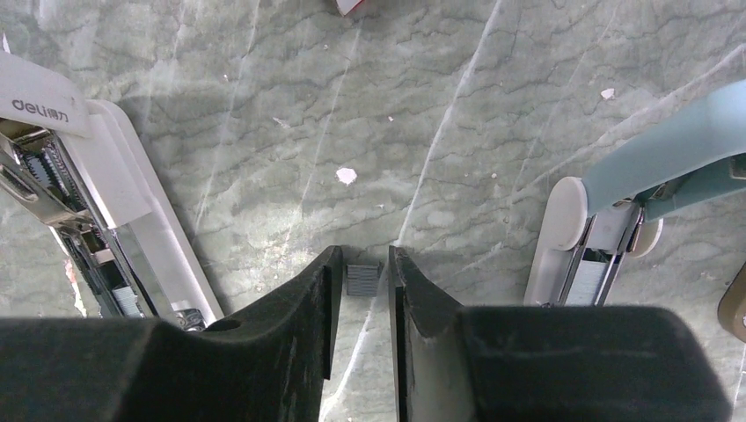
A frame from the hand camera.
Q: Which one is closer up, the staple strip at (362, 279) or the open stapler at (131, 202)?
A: The open stapler.
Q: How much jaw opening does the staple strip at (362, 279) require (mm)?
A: 13 mm.
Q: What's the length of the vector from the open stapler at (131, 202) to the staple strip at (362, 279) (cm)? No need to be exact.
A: 9 cm.
